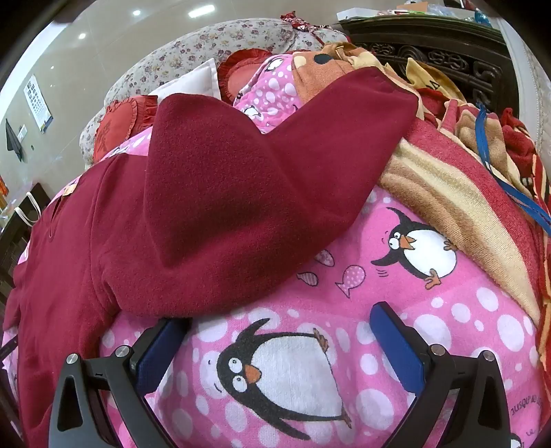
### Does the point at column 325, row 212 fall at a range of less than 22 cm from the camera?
Yes.

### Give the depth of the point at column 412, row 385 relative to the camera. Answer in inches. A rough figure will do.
~2 in.

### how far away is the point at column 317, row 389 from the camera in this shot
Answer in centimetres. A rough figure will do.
~7 cm.

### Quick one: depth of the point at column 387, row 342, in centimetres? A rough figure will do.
~8 cm.

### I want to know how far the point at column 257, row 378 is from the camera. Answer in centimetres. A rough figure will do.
~7 cm.

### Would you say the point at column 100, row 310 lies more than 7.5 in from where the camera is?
No.

